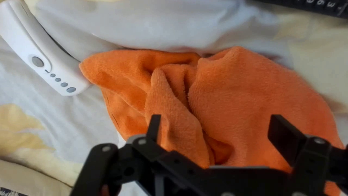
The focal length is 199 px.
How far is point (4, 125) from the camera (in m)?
0.372
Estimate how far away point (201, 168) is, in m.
0.087
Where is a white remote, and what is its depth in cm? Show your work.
Location: (40, 49)
Opposite edges: (25, 62), (51, 38)
Size in pixels = sqrt((51 - 25)**2 + (62 - 38)**2) = 35 px
Real size ~ 4.6 cm
Distance from the camera = focal length * real size / size in pixels = 199 * 4.6 / 35 = 26.2 cm
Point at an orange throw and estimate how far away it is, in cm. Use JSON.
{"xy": [244, 89], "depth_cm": 21.3}
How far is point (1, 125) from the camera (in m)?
0.374
